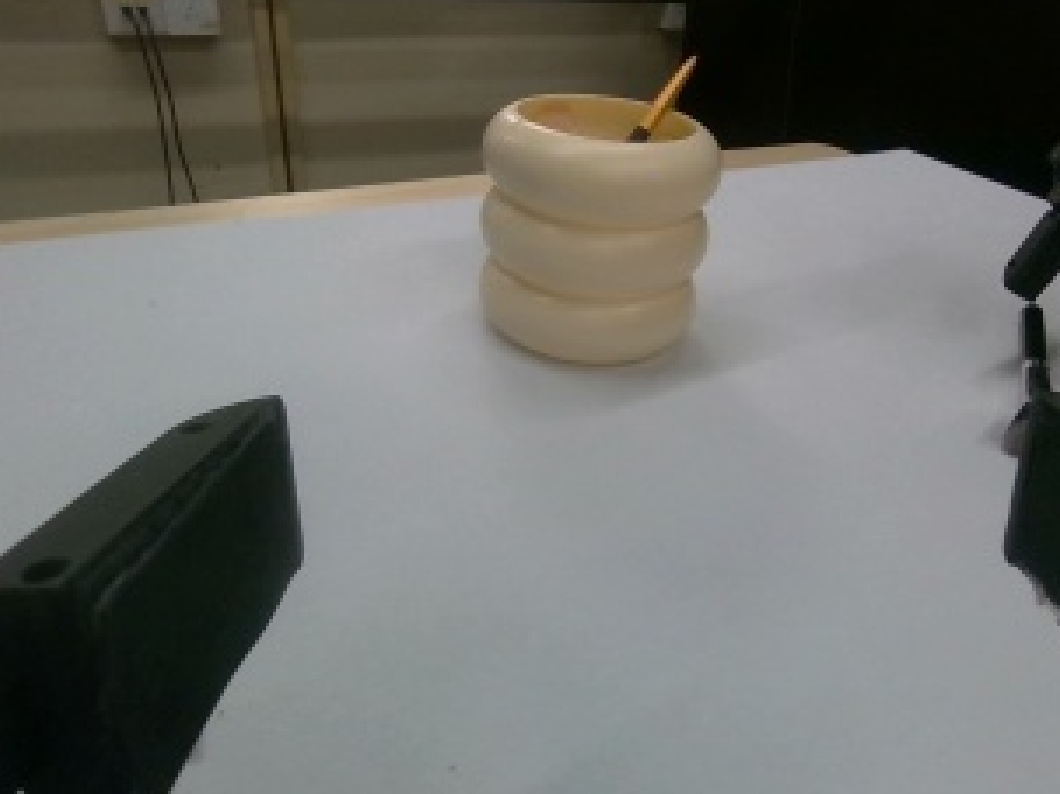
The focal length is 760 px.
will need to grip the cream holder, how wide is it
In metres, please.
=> ~0.094 m
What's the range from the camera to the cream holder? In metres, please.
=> ~0.298 m
